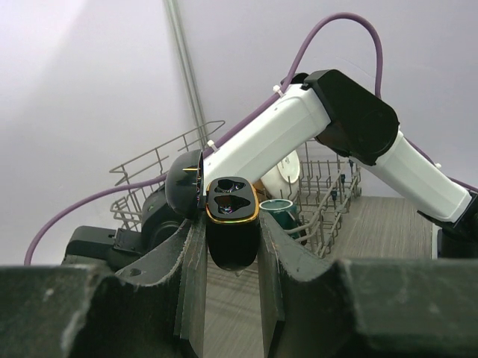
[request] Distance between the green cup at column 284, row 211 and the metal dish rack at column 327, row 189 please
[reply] 356 millimeters
